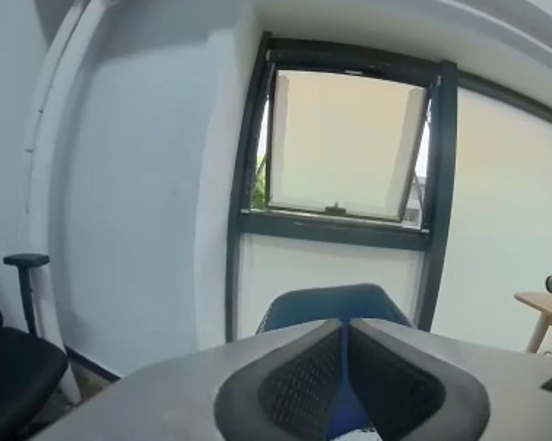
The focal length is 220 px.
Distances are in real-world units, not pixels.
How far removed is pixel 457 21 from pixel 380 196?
0.825m

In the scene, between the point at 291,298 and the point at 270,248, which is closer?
the point at 291,298

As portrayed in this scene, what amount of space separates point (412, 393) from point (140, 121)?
0.962 m

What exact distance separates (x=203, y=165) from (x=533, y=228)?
168.7cm

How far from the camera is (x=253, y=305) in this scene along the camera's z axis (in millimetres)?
1021

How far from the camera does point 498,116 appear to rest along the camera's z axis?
0.678 m

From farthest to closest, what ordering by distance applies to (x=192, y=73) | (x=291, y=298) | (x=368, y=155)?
(x=368, y=155), (x=192, y=73), (x=291, y=298)

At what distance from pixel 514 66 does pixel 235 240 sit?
4.938 feet

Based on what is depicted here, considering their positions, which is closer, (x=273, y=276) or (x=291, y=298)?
(x=291, y=298)

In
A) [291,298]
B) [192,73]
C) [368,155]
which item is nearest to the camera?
[291,298]

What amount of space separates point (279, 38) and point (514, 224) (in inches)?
60.74

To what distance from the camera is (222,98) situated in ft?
2.407

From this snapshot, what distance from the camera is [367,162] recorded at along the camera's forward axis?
955 mm

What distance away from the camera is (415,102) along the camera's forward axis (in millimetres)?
843

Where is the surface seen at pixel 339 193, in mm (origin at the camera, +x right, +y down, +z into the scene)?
(296, -129, 1005)

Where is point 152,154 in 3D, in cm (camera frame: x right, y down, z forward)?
(-43.3, -22.1, 73.8)

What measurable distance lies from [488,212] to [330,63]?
106.6cm

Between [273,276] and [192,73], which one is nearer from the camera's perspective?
[192,73]

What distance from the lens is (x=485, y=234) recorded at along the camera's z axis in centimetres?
78.0

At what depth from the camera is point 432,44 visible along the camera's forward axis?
0.611 m

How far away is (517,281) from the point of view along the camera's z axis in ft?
2.511

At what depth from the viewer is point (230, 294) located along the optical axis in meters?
0.995

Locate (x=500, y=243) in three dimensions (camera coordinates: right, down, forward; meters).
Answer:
(1.145, 0.134, 0.767)
